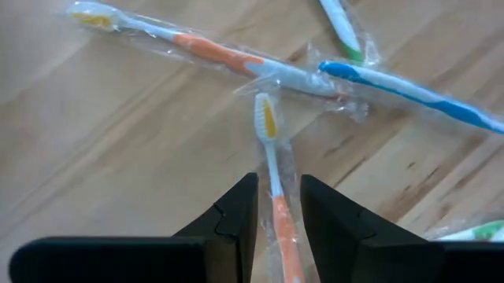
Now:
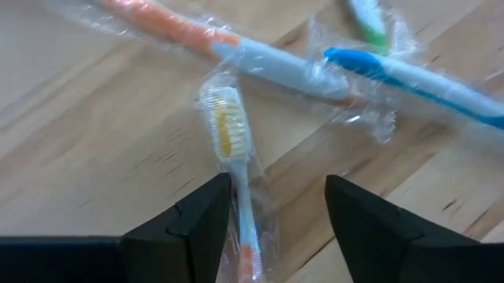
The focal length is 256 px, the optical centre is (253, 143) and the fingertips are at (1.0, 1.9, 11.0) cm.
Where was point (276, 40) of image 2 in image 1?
[286, 59]
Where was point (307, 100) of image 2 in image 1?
[309, 97]
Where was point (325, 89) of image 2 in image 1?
[320, 90]
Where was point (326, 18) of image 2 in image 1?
[319, 41]
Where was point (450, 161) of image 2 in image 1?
[409, 134]
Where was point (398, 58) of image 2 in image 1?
[368, 67]
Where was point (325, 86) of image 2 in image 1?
[320, 88]
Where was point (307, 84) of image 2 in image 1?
[308, 87]
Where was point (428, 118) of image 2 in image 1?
[391, 105]
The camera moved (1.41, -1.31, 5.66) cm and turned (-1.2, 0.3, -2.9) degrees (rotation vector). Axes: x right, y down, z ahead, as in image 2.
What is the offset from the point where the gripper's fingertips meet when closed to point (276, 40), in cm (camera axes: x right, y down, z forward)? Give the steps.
Match in image 1: (286, 59)
Lens distortion: small
Without the rotation = (286, 59) rotated by (1.2, -0.3, 2.9) degrees = (289, 55)
Parallax in y = 55 - 40 = 15 px
Pixels from centre = 55 - 143 = -88 px
Depth = (focal length * move down - pixels from centre * move ahead) / parallax = (256 * (-1.31) - (-88) * 5.66) / 15 = (-335.36 - (-498.08)) / 15 = 162.72 / 15 = 10.8 cm
Right of the camera = (x - centre x) * depth / focal length = (276 - 253) * 10.8 / 256 = 1.0 cm
Down from the camera = (y - centre y) * depth / focal length = (40 - 143) * 10.8 / 256 = -4.3 cm
Offset = (right, down, depth) - fingertips = (1.0, -4.3, 10.8) - (1.0, 1.9, 11.0) = (0.0, -6.2, -0.2) cm
Would the fingertips close on that exact spot? no
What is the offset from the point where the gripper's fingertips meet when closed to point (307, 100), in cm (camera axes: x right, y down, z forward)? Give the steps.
Match in image 1: (309, 97)
Lens distortion: small
Without the rotation = (309, 97) rotated by (1.2, -0.3, 2.9) degrees = (310, 94)
Parallax in y = 94 - 100 = -6 px, too small to triangulate
Estimated depth: about 11.5 cm
Right of the camera = (x - centre x) * depth / focal length = (307 - 253) * 11.5 / 256 = 2.4 cm
Down from the camera = (y - centre y) * depth / focal length = (100 - 143) * 11.5 / 256 = -1.9 cm
Offset = (right, down, depth) - fingertips = (2.4, -1.9, 11.5) - (1.0, 1.9, 11.0) = (1.4, -3.8, 0.5) cm
Would the fingertips close on that exact spot? no
